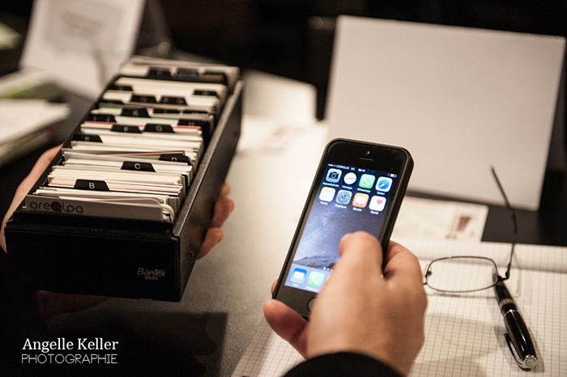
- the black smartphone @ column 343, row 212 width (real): 6.5 centimeters.
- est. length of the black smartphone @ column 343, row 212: 13.2 centimeters.
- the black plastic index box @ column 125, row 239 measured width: 12.6 centimeters.
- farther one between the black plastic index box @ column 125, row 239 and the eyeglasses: The eyeglasses.
